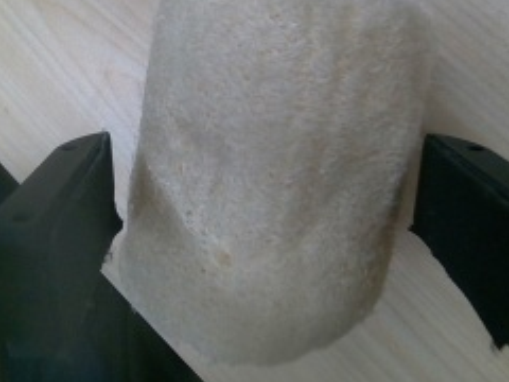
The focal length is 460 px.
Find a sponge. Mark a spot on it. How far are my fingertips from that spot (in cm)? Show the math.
Where the fingertips would meet: pixel (260, 160), depth ≈ 11.2 cm
Sponge: pixel (274, 187), depth ≈ 7.6 cm
Forward = object depth − fingertip depth = 7.6 − 11.2 = -3.6 cm
Right of the fingertips ≈ -0.1 cm
Down from the fingertips ≈ 0.2 cm
Total distance = √(forward² + right² + down²) = √((-3.6)² + (-0.1)² + 0.2²) = 3.6 cm
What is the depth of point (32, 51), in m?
0.180
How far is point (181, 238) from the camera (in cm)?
8.2
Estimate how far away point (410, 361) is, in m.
0.146
